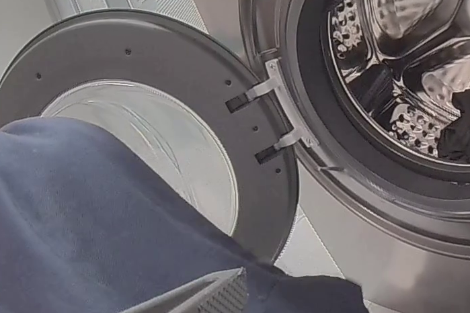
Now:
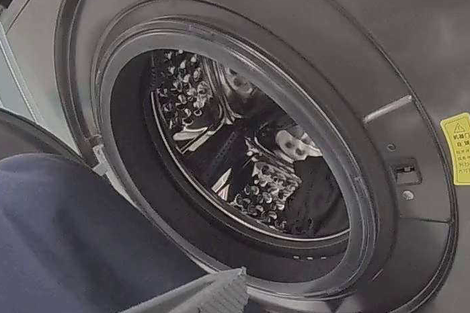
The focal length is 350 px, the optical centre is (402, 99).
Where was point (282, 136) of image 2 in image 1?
[428, 77]
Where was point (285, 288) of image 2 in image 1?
[447, 209]
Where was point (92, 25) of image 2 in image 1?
out of view
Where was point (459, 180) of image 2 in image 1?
out of view
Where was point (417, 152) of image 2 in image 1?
out of view
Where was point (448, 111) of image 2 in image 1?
out of view
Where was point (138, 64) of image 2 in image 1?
out of view
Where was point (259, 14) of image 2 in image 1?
out of view
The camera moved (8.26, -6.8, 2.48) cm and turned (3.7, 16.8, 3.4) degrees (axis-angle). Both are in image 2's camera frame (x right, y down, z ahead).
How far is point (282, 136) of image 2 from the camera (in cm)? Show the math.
In image 1: (428, 77)
Lens distortion: too large to triangulate
Estimated depth ≈ 64.1 cm
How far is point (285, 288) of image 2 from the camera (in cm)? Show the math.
In image 1: (447, 209)
Lens distortion: too large to triangulate
Estimated depth ≈ 36.1 cm
